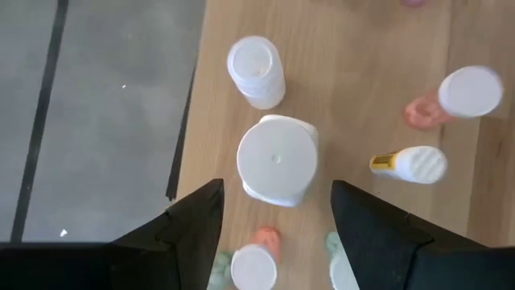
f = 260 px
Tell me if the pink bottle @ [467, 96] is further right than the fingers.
Yep.
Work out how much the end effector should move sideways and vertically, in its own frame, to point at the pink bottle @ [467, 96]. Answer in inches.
Right by 3.8 inches, up by 1.4 inches.
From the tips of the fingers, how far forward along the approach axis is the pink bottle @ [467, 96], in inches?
1.5 inches.
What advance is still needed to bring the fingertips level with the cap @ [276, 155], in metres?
0.016 metres.
